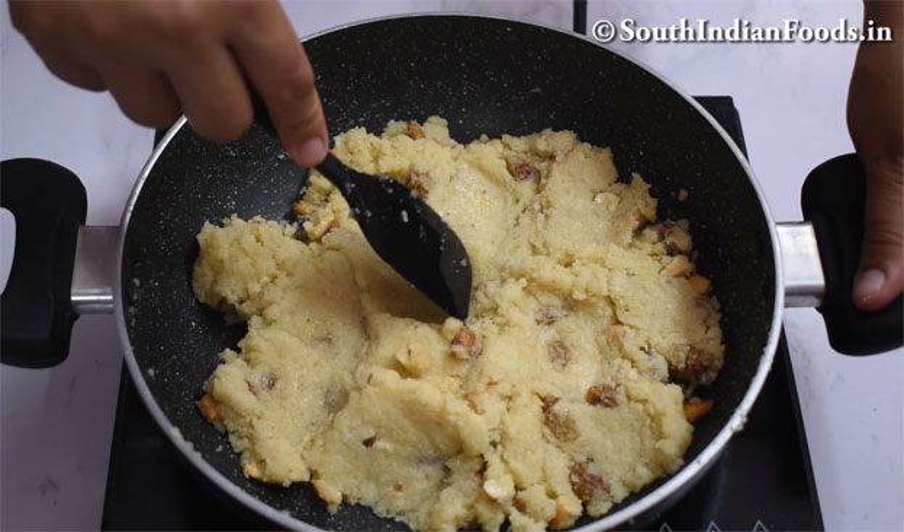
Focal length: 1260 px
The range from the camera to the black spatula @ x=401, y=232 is 50.0 centimeters.
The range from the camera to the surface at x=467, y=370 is 49.5 centimeters.
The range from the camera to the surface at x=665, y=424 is 47.3 centimeters.
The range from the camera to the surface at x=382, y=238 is 50.1 centimeters.
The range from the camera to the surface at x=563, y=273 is 51.3 centimeters.
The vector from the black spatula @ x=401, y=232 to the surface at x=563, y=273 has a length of 6.9 centimeters.
